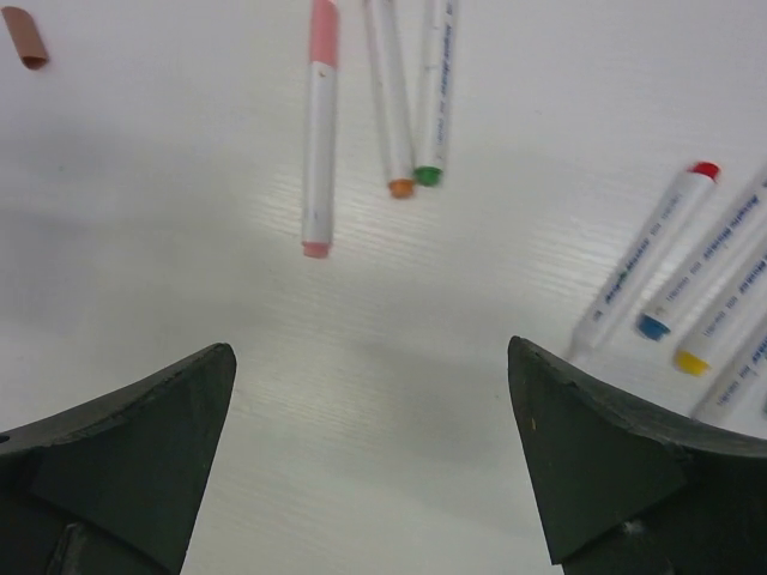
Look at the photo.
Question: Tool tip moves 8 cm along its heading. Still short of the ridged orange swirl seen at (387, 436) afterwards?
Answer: not visible

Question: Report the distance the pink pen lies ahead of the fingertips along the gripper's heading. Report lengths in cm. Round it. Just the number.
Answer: 12

